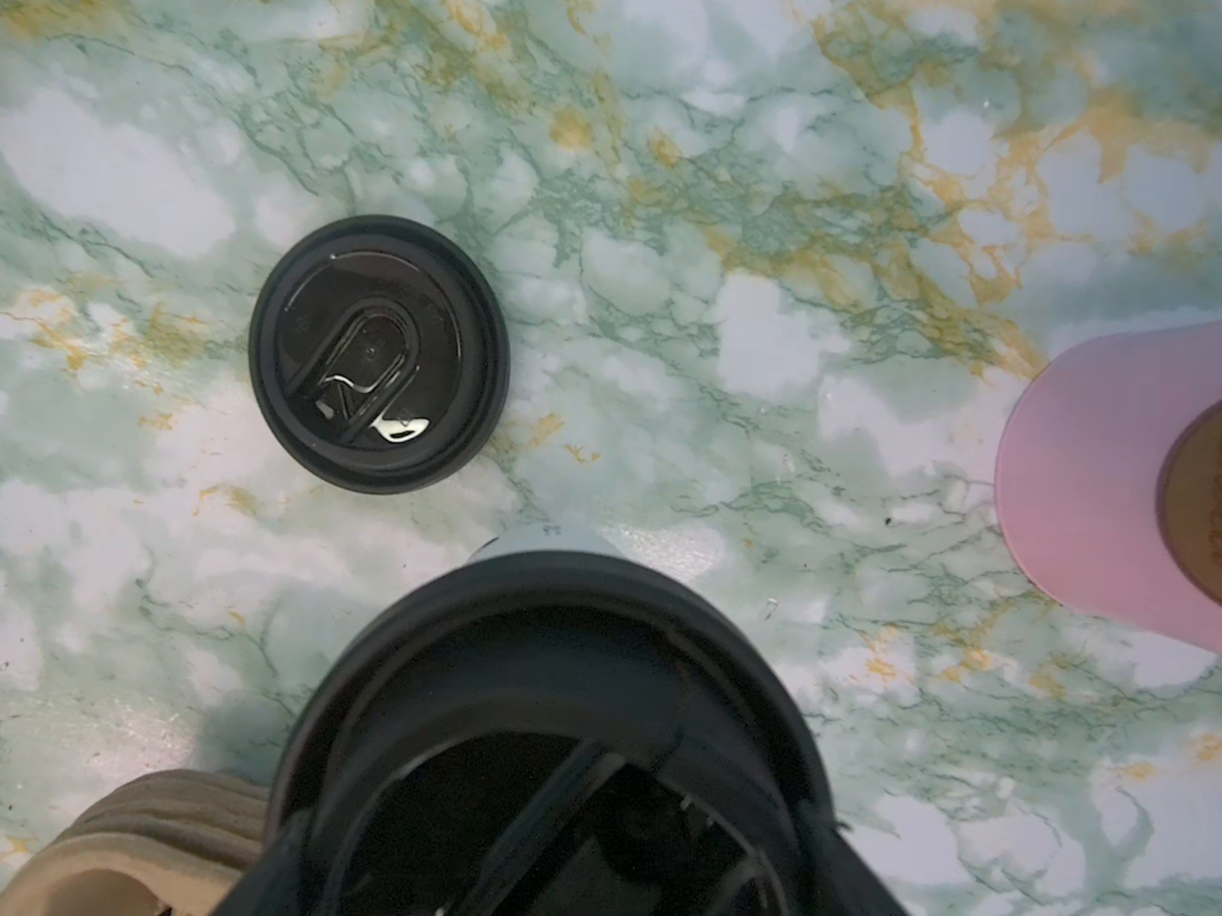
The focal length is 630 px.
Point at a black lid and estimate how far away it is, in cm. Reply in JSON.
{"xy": [376, 343], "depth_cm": 20.8}
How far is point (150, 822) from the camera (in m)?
0.18
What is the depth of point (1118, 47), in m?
0.25
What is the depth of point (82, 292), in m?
0.23
